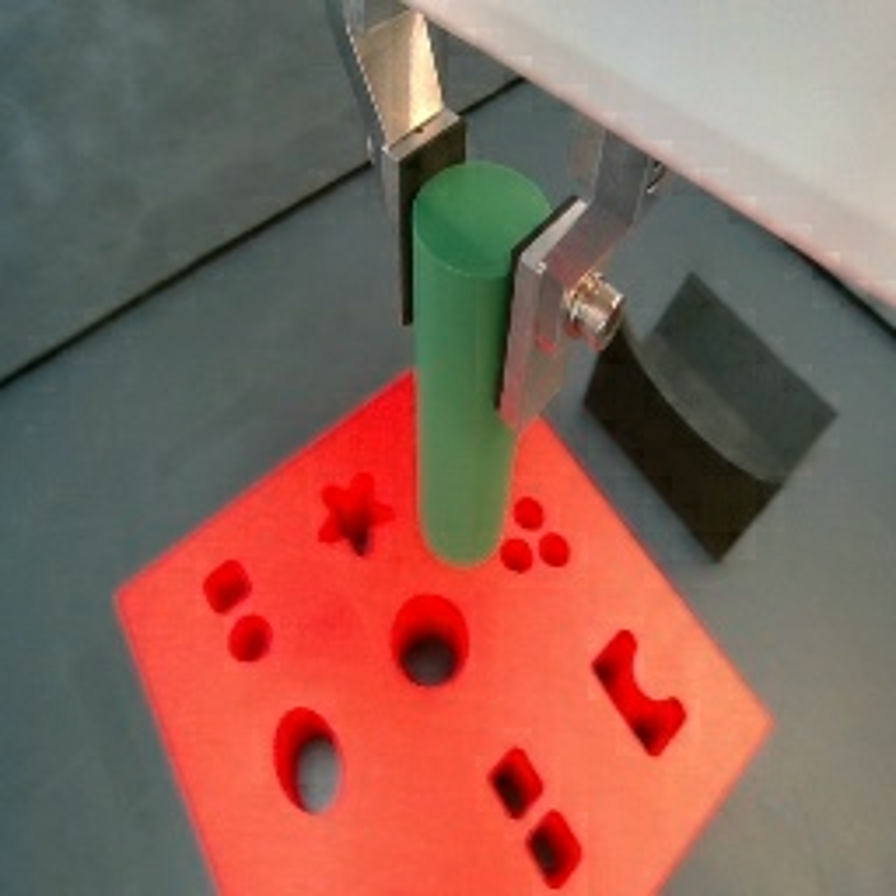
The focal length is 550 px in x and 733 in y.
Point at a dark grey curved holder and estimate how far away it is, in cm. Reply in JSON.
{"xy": [680, 407], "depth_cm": 32.0}
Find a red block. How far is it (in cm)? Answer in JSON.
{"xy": [582, 729], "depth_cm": 25.1}
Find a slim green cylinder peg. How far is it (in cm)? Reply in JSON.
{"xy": [470, 218], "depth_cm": 12.6}
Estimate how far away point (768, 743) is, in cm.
30.0
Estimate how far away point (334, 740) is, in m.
0.258
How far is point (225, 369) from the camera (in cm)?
38.9
